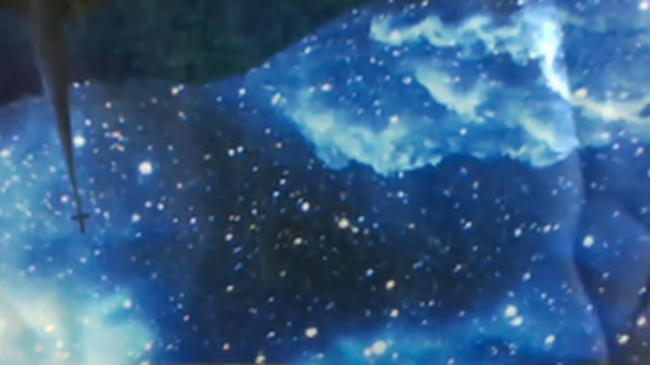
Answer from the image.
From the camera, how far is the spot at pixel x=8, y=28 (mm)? 302 mm from the camera.
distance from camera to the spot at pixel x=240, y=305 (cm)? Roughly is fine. The camera is 30 cm from the spot at pixel x=240, y=305.
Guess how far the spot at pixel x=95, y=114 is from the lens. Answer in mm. Close to 301 mm.
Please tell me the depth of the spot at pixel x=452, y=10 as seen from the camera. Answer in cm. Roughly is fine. The spot at pixel x=452, y=10 sits about 29 cm away.
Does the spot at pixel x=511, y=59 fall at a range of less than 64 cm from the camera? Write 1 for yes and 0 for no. 1
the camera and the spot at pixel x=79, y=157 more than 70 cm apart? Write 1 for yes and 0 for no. 0
